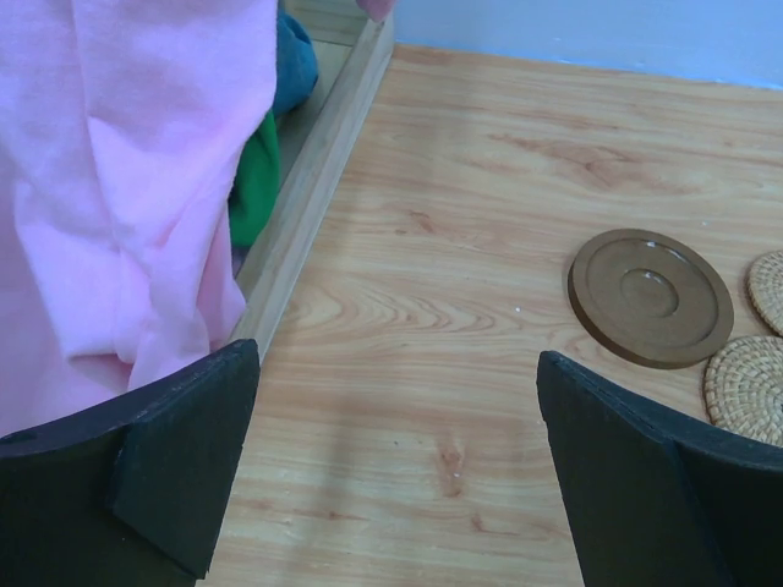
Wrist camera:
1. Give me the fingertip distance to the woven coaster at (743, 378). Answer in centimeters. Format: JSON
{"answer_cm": 26.6}
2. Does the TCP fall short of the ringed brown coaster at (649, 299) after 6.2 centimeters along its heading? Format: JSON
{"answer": true}
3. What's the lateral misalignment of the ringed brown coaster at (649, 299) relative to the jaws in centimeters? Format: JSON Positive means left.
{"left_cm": -17.1}
